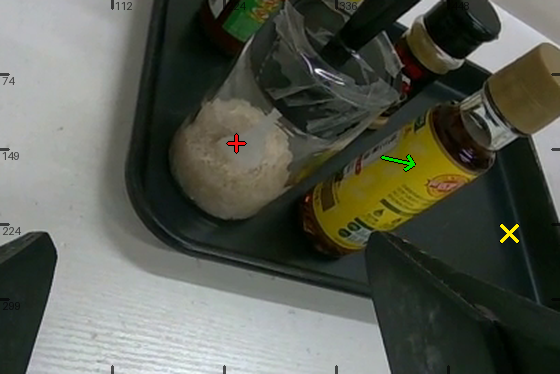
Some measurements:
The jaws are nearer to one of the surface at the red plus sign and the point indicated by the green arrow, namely the surface at the red plus sign.
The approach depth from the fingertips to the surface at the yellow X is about 15 cm.
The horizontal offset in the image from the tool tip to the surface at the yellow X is 23 cm right.
